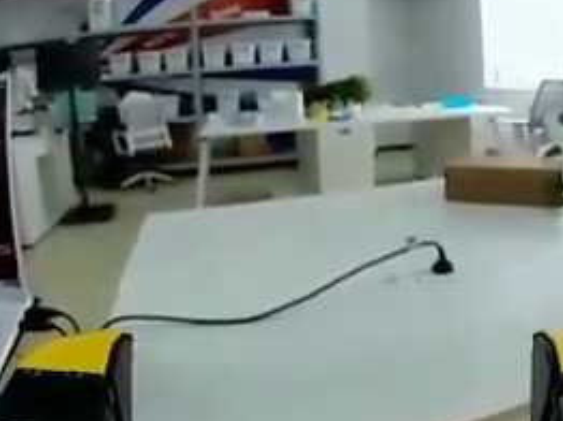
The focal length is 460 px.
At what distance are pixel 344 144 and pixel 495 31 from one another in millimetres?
2302

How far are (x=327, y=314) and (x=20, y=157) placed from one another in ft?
11.227

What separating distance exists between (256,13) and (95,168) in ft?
9.064

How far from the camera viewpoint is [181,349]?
1.914 ft

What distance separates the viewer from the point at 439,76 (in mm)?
5166

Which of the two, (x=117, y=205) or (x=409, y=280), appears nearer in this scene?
(x=409, y=280)

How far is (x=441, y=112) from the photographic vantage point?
3.322 meters

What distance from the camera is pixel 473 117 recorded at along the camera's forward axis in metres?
3.124

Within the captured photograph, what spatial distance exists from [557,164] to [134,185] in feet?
15.820

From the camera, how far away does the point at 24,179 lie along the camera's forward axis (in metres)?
3.269

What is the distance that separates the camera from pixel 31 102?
4030mm

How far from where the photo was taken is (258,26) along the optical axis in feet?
17.479

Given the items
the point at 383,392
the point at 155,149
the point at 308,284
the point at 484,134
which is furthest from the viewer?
the point at 155,149

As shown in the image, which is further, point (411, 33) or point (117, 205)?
point (411, 33)

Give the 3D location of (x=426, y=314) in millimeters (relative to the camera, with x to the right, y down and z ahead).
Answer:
(198, 152, 609)

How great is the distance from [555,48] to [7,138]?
12.983 ft

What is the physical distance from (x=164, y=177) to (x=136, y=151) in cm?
51.2

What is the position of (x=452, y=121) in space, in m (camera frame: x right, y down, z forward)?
(1.353, -0.690, 3.384)

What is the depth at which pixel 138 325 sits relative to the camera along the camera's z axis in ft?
2.112

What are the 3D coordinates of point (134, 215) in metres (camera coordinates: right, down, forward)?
(-1.350, 0.083, 4.033)

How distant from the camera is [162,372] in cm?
53.0

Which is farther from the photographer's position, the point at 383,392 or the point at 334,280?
the point at 334,280

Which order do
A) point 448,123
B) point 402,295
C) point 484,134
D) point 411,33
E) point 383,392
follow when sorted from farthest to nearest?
point 411,33
point 448,123
point 484,134
point 402,295
point 383,392
